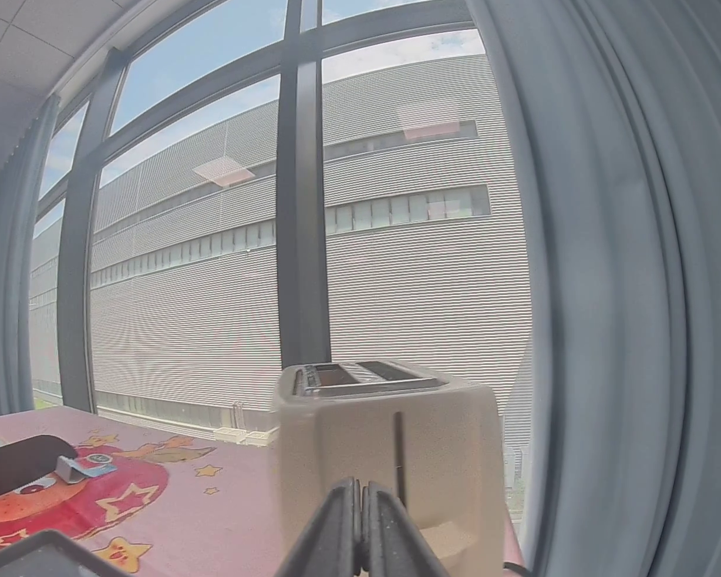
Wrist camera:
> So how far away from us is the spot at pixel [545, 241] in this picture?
0.509 meters or so.
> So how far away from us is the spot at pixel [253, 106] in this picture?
1.030 meters or so.
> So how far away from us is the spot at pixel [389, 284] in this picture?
0.827 meters or so.
